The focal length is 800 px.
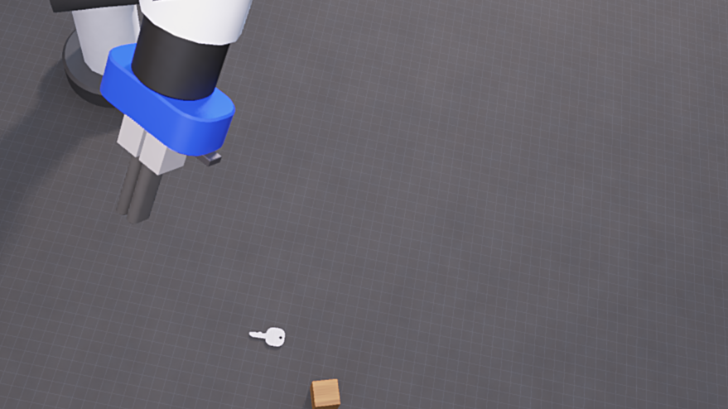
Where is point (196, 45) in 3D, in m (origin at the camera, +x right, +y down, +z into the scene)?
(-0.112, -0.107, 0.537)

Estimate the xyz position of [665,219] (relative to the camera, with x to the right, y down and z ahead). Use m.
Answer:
(0.393, 0.020, 1.048)

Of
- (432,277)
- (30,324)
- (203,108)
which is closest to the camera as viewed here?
(203,108)

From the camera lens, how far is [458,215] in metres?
1.003

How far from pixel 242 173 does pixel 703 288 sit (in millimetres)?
594

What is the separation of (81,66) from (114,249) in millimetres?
233

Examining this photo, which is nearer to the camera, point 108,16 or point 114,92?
point 114,92

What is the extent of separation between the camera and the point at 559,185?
104.5 centimetres

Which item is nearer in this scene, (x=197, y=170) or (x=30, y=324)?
(x=30, y=324)

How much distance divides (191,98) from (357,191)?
17.75 inches

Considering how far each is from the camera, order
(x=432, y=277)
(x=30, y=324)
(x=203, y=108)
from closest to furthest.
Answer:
(x=203, y=108), (x=30, y=324), (x=432, y=277)

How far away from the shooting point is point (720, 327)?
3.251 ft

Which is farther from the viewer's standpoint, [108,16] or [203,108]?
[108,16]

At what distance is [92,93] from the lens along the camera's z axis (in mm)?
964

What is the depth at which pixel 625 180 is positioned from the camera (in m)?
1.065

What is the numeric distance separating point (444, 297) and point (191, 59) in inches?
19.89

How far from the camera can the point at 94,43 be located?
91.7 cm

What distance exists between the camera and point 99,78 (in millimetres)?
969

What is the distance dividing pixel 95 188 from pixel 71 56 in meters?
0.169

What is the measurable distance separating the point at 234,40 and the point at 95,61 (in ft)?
1.523

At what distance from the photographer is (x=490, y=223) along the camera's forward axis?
3.296 ft

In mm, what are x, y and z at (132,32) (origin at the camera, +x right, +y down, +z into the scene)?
(-268, -198, 927)

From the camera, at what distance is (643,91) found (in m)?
1.137
